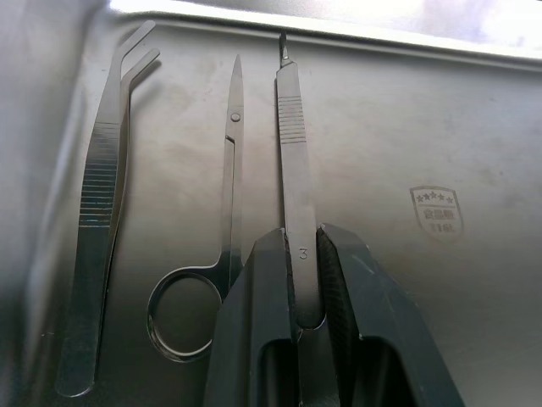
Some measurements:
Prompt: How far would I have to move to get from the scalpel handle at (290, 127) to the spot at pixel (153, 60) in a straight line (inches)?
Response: 2.3

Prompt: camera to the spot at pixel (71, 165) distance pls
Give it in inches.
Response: 4.1

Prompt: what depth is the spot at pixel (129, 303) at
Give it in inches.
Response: 3.6

